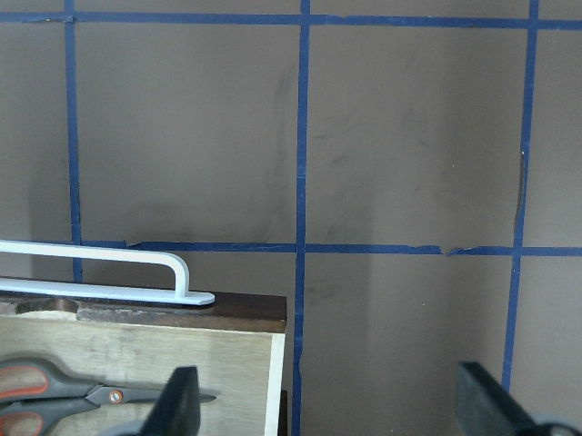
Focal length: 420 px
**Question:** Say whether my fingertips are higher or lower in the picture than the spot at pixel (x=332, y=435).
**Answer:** Higher.

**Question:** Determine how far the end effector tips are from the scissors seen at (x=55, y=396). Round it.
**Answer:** About 11 inches.

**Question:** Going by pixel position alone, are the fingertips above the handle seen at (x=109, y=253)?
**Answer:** No.

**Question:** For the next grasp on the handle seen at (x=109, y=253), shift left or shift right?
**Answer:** Left.

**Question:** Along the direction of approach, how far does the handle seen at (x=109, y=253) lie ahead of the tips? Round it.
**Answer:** About 6 inches.

